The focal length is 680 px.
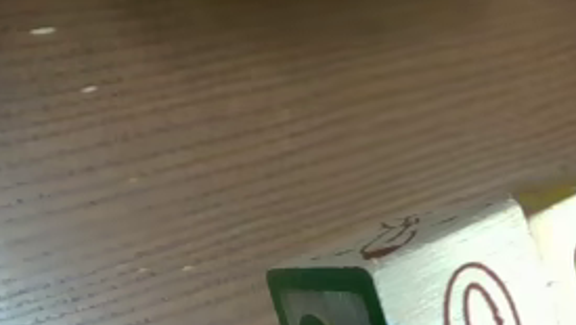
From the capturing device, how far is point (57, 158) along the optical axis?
175 millimetres

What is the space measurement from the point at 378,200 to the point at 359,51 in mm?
53

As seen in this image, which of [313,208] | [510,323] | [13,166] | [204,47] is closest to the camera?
[510,323]

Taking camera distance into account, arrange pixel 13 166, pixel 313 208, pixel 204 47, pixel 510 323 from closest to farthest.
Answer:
pixel 510 323 → pixel 13 166 → pixel 204 47 → pixel 313 208

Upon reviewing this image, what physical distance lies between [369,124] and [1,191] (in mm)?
117

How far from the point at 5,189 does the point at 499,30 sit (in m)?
0.183

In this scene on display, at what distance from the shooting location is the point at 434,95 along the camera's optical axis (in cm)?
24.5

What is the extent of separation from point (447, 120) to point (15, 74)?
15.1cm

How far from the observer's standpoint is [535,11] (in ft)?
0.877

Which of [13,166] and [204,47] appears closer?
[13,166]

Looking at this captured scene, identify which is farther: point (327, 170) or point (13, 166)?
point (327, 170)

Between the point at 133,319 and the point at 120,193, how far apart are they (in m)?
0.037

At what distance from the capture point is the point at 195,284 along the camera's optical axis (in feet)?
0.665

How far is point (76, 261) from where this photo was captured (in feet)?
0.597

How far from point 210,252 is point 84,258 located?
0.122ft

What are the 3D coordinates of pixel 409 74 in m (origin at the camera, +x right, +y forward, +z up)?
(0.043, 0.236, 0.031)

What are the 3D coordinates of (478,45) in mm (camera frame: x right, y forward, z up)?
(72, 253, 44)

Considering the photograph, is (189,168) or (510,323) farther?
(189,168)

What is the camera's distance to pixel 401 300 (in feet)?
0.290

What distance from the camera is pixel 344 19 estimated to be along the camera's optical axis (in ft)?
0.712

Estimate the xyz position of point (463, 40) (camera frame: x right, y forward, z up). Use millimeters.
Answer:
(65, 248, 45)

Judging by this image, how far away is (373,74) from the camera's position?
0.227 meters

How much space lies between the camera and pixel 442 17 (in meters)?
0.240
